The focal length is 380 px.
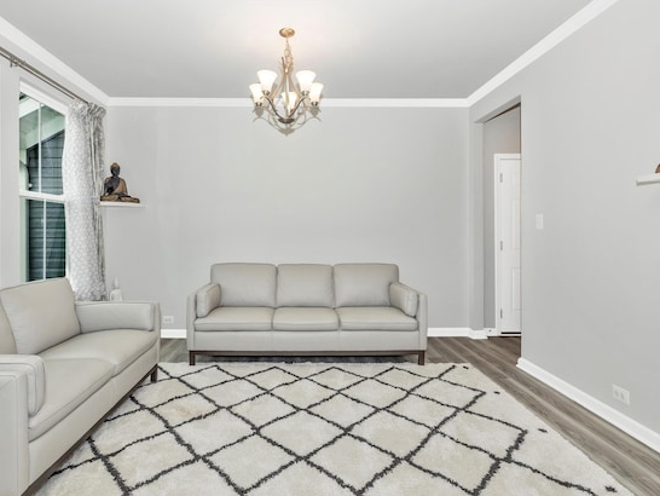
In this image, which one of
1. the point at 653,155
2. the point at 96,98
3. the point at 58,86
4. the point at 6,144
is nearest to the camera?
the point at 653,155

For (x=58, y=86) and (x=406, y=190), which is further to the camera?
(x=406, y=190)

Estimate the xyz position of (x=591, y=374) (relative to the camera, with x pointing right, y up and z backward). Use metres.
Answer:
(1.88, -0.91, -2.86)

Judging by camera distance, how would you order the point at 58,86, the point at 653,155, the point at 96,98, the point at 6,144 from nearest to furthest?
the point at 653,155, the point at 6,144, the point at 58,86, the point at 96,98

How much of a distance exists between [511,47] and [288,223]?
2.81m

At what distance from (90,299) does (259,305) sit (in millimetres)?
1690

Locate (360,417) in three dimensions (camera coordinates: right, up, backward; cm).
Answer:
(20, -114, -260)

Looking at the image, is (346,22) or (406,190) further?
(406,190)

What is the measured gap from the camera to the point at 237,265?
169 inches

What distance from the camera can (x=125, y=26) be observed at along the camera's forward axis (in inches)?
113

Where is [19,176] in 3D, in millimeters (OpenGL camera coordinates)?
(-2608, 603, -3109)

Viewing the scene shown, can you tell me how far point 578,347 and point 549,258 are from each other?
749 millimetres

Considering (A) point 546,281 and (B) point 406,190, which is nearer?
(A) point 546,281

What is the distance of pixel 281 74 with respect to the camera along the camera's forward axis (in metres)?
3.74

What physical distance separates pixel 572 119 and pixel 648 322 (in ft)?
5.14

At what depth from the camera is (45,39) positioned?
3.05 m

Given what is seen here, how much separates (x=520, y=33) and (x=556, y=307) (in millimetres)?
2241

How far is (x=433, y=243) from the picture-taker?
4.76 metres

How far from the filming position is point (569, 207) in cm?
308

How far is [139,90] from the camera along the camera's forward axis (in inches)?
164

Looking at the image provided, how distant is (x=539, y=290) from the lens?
347cm

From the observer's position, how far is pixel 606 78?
2.71 m

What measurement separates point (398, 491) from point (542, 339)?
221 centimetres
